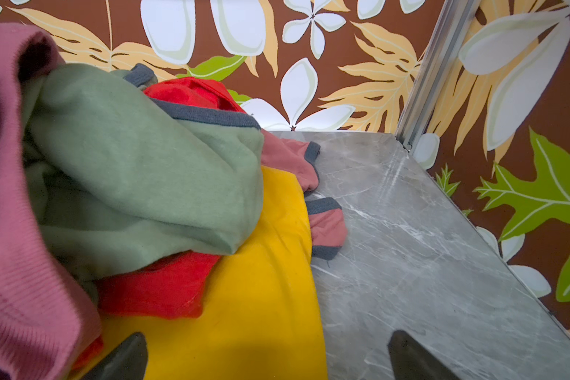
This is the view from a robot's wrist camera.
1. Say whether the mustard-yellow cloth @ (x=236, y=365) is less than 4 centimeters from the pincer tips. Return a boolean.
false
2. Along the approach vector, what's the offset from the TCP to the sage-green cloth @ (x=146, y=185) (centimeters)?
7.6 centimeters
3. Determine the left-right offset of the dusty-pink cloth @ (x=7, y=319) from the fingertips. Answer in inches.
left 3.6 inches
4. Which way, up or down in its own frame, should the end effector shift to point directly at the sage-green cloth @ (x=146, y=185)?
up
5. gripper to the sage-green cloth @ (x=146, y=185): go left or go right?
left
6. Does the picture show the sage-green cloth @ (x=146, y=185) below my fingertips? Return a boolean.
false
